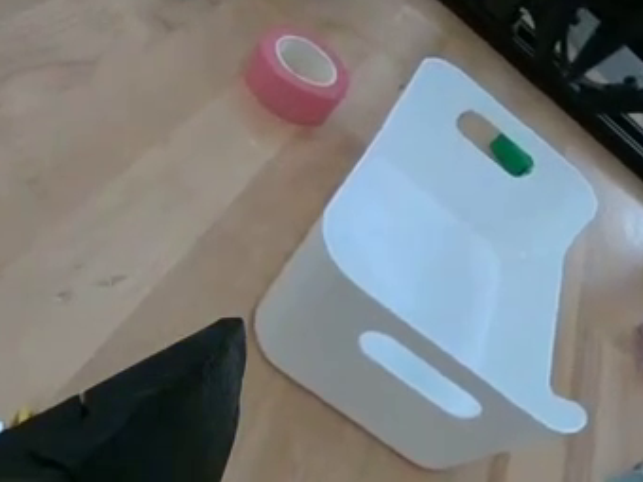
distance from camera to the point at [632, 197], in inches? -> 23.4 in.
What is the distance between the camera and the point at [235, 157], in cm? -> 34.1 cm.
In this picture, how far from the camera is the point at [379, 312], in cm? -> 22.3 cm.
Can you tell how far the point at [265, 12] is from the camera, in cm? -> 43.4 cm.
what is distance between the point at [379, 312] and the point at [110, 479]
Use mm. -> 160 mm.
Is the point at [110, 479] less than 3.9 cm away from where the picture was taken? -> No.
